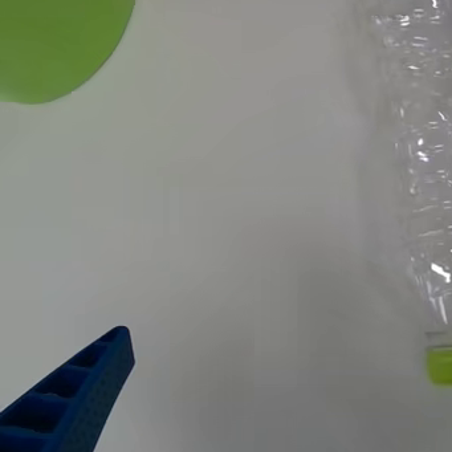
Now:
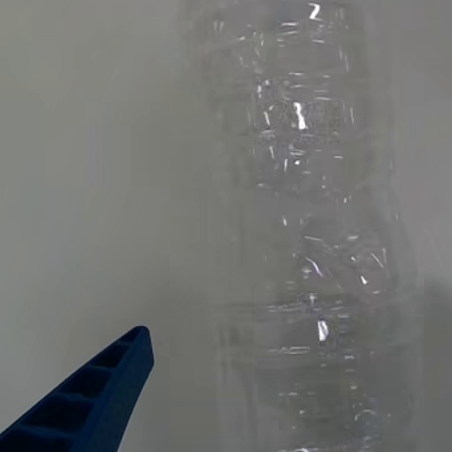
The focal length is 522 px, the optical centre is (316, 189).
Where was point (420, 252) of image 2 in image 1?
out of view
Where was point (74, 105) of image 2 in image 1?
[265, 76]
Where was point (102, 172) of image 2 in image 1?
[283, 114]
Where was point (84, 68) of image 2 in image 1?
[271, 54]
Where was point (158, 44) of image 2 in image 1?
[320, 35]
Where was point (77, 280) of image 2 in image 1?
[265, 182]
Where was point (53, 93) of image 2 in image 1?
[251, 71]
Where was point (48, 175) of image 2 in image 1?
[246, 120]
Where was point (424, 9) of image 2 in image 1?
out of view
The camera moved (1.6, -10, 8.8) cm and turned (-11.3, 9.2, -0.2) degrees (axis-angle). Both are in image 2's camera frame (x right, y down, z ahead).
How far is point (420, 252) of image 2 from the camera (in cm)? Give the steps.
Same point in image 1: out of view, so can't triangulate
Estimated depth ~ 17.9 cm
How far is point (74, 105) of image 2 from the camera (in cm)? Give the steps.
Same point in image 1: (265, 76)
Lens distortion: small
Corrected for the turn = (265, 76) rotated by (11.3, -9.2, 0.2) degrees = (172, -44)
Disparity in y = -44 - 105 = -149 px
Pixels from centre = -44 - 189 = -233 px
Depth = (focal length * move down - pixels from centre * move ahead) / disparity = (522 * (-10) - (-233) * 8.8) / (-149) = (-5220 - (-2050.4)) / (-149) = -3169.6 / (-149) = 21.3 cm
